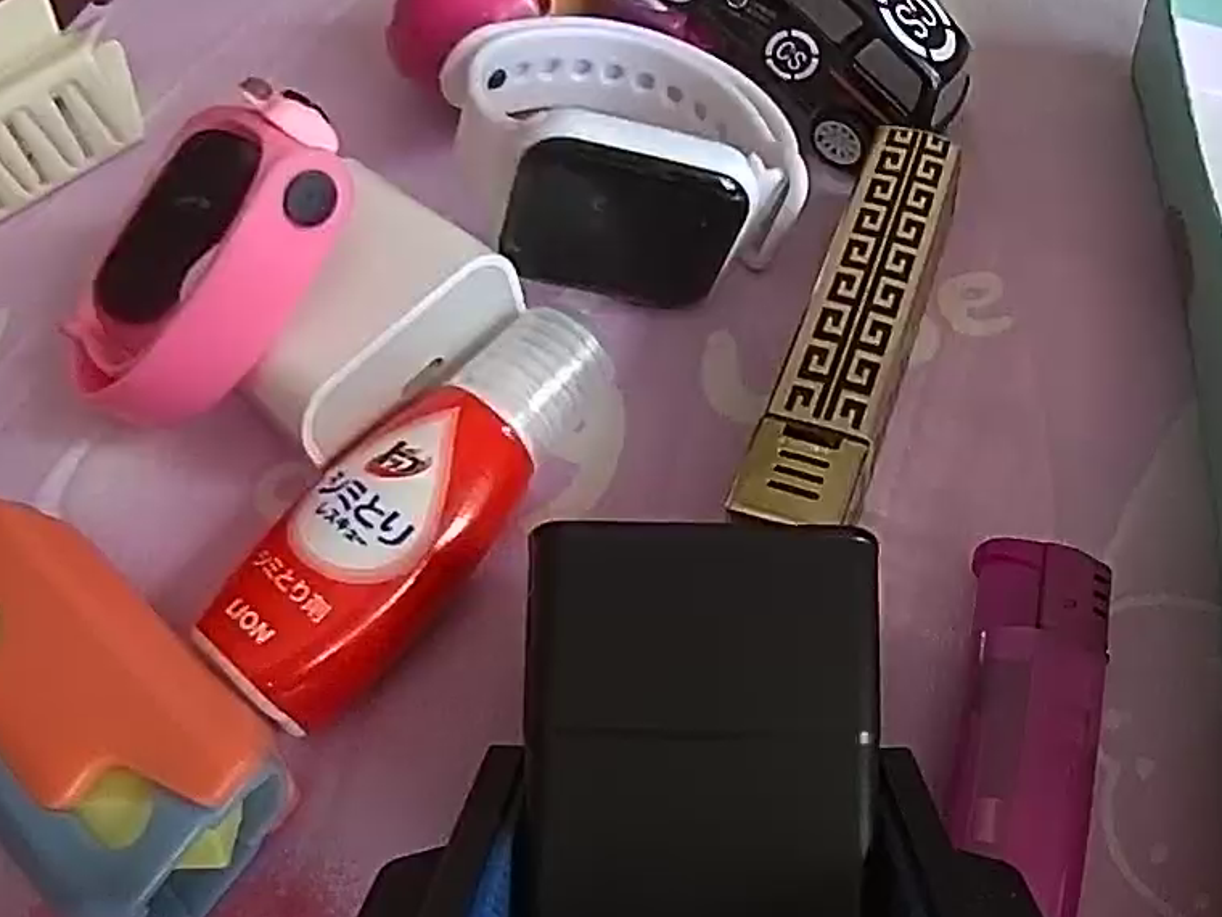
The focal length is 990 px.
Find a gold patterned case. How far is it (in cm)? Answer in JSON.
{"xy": [856, 330], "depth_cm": 13.9}
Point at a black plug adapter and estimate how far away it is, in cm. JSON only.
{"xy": [698, 748], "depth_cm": 10.5}
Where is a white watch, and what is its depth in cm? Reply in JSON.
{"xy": [623, 169], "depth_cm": 14.3}
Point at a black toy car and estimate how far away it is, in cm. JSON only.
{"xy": [807, 8], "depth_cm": 15.8}
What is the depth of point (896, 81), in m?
0.162
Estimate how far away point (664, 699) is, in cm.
10.7
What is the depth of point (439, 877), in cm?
9.1
